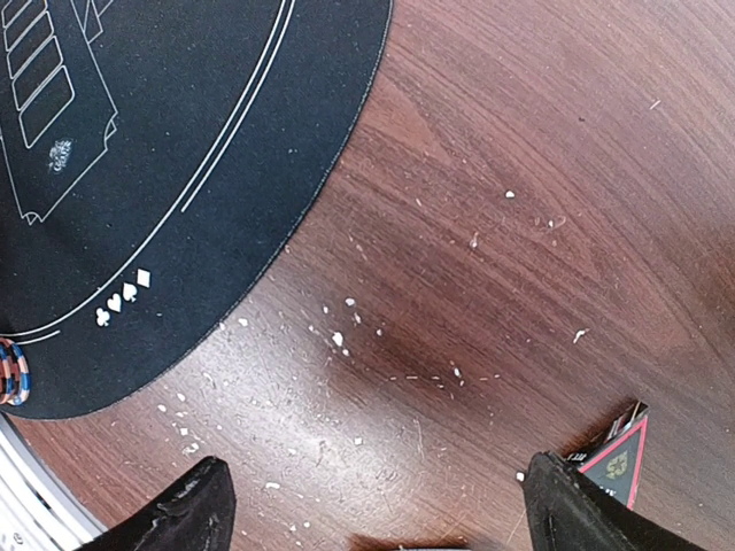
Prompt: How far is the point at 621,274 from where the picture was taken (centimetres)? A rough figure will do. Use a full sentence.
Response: Seen from the camera, the point at 621,274 lies at a depth of 15 cm.

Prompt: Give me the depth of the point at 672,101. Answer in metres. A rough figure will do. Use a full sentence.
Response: From where the picture was taken, the point at 672,101 is about 0.15 m away.

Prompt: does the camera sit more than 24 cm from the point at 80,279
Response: No

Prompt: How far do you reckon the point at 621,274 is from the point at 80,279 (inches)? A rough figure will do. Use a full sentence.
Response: A string stretched from the point at 621,274 to the point at 80,279 would measure 10 in.

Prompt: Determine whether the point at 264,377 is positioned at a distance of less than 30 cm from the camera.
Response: Yes

